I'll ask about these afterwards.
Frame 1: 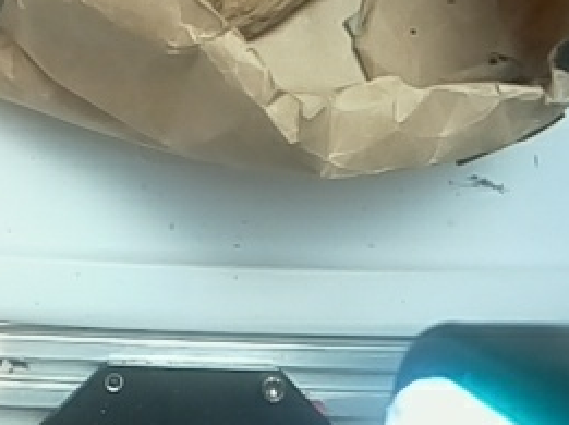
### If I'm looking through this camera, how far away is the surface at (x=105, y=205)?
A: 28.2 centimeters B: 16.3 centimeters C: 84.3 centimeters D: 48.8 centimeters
A

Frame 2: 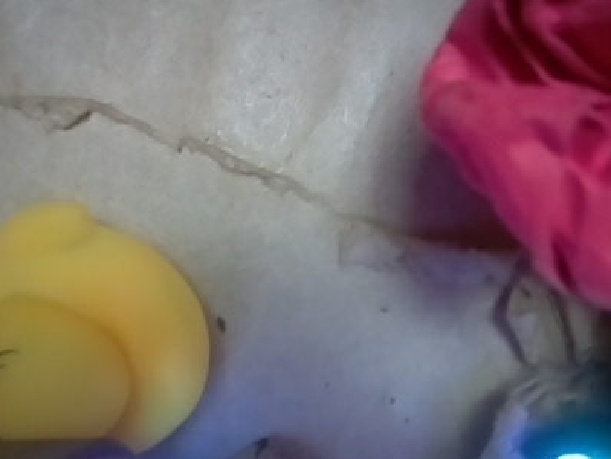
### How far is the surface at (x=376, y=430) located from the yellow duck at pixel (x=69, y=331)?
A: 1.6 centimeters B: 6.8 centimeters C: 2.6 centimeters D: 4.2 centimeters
D

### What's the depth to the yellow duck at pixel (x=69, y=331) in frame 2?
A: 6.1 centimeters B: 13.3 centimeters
A

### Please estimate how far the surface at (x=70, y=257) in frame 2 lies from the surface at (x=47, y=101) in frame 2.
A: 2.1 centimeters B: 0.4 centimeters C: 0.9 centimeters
A

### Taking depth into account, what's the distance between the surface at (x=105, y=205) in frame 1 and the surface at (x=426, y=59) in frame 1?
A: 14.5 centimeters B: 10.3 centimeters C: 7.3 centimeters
A

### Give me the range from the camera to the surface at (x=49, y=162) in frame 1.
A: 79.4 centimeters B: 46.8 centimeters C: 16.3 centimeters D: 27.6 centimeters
D

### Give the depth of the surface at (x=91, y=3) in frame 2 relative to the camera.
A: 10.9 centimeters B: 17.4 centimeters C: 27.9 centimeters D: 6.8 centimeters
D

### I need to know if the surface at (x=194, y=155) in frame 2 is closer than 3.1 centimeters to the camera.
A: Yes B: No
B

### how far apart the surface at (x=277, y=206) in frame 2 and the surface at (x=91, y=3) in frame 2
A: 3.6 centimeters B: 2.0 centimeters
A

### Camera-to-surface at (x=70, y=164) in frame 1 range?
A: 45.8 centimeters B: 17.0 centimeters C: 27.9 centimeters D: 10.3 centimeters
C

